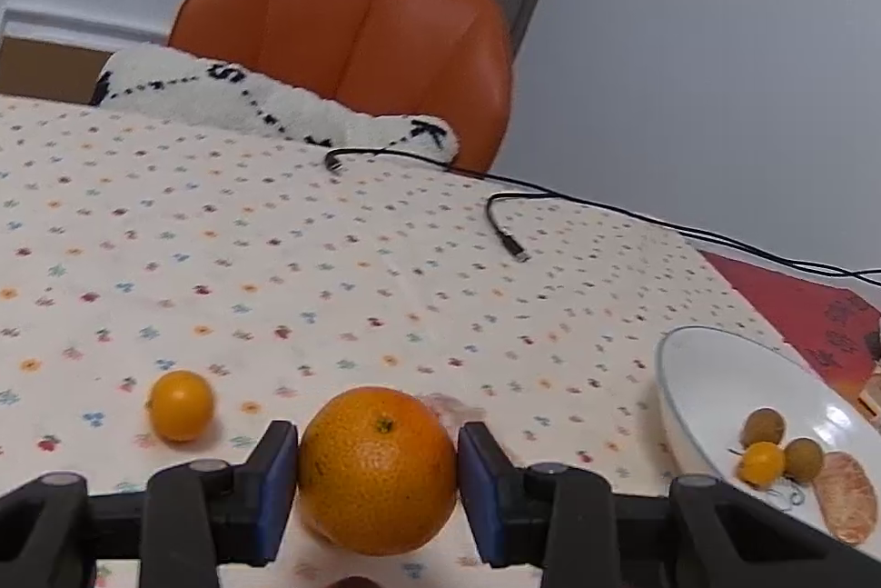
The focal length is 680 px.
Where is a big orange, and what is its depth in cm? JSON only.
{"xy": [377, 471], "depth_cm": 14.3}
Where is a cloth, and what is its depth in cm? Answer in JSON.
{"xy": [44, 253], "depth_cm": 29.1}
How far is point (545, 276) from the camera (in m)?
0.464
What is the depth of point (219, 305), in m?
0.308
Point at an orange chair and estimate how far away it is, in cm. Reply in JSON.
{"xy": [361, 34], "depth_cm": 92.2}
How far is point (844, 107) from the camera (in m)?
0.913
